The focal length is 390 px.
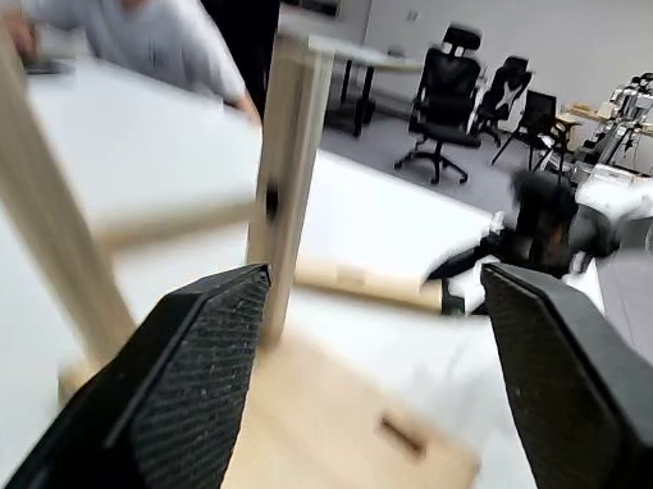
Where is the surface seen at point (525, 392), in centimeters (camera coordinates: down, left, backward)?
(2.9, -3.8, -7.2)

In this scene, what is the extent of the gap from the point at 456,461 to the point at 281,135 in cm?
24.4

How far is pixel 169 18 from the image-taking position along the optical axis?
3.550 ft

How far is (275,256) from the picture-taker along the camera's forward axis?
0.931ft

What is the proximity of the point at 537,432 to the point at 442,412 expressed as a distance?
0.276 meters

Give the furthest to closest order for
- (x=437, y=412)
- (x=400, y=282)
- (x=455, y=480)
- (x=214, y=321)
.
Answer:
(x=400, y=282) → (x=437, y=412) → (x=455, y=480) → (x=214, y=321)

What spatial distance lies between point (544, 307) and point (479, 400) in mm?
312

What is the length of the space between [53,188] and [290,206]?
0.136m

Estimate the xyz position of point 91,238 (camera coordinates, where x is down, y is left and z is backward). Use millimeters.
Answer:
(-2, 100, -177)

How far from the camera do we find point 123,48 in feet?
3.706

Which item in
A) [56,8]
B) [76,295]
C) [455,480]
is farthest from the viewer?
[56,8]

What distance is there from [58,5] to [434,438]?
1420 millimetres

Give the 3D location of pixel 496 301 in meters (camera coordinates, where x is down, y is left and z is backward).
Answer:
(0.013, -0.039, -0.086)

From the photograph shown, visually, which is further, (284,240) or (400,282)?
(400,282)

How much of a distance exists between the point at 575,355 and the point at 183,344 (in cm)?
6.1

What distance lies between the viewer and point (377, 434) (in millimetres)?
261

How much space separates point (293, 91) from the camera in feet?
0.795

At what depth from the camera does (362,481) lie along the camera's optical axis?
231mm

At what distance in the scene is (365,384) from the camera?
0.295m

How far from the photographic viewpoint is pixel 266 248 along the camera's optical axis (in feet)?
0.928

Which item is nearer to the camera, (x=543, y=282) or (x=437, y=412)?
(x=543, y=282)

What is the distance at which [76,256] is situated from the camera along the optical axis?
175 mm

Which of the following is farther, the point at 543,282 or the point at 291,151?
the point at 291,151
